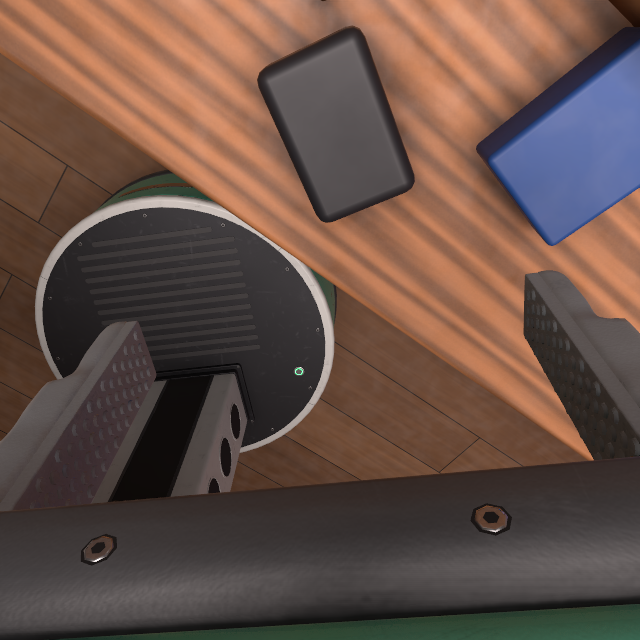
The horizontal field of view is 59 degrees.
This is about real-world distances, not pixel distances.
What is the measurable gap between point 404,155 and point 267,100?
0.104m

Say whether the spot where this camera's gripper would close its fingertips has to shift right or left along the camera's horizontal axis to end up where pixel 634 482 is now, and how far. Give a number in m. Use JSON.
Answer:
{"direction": "right", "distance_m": 0.036}

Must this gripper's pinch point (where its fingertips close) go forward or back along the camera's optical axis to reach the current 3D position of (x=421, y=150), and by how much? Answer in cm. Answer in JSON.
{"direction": "forward", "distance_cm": 28.3}

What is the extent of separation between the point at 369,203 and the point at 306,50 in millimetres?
113

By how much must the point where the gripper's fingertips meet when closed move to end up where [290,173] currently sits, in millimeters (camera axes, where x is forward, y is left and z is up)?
(296, 27, 122)

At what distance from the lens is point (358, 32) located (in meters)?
0.369

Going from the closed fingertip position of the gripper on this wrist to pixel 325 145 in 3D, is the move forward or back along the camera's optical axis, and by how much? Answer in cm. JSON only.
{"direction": "forward", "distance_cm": 23.5}

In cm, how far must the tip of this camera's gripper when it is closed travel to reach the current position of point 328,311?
87.2

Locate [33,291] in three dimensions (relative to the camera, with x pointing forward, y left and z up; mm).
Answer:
(1345, 686, 68)

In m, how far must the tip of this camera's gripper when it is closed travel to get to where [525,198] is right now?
0.303

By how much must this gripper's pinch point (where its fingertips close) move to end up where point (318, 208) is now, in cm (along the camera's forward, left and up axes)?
(25.9, 0.4, 8.6)

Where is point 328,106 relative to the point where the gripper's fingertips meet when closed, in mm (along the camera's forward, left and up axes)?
(223, -3, 149)

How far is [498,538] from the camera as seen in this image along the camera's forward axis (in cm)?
6.6

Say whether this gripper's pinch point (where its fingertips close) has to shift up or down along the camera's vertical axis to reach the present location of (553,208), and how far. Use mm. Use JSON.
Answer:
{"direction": "up", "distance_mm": 85}

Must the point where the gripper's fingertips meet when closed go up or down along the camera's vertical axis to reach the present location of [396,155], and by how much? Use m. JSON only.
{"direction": "up", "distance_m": 0.120}

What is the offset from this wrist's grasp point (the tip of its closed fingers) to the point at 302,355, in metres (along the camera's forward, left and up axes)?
(0.915, 0.036, -0.066)

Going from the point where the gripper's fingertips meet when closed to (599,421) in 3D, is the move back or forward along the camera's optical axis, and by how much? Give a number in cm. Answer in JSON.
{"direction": "back", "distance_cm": 5.5}

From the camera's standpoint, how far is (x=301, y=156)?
40.5 cm

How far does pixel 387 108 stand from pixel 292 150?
7.3 cm

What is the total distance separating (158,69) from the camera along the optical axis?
1.401 ft
